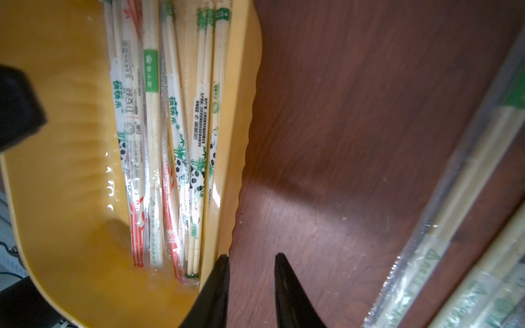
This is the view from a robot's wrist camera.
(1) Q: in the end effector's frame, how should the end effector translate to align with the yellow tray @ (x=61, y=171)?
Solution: 15.7 cm left, 1.6 cm up
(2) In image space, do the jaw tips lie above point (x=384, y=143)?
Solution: no
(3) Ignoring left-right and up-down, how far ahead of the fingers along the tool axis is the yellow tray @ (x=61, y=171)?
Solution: 6.4 cm
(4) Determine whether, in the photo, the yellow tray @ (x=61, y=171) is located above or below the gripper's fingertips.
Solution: above
